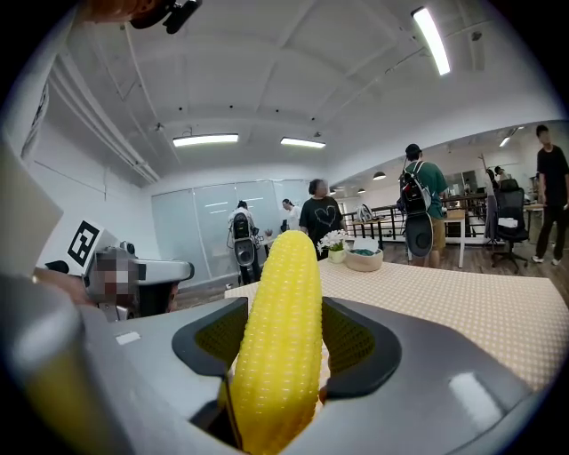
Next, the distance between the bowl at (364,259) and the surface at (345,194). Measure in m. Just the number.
6.581
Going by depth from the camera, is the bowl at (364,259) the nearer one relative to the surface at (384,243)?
Yep
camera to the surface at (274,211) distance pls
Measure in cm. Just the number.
374.4
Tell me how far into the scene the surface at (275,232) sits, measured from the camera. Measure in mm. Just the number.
3735
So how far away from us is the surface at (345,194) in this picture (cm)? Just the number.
626.8
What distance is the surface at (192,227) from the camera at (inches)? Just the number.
111.5
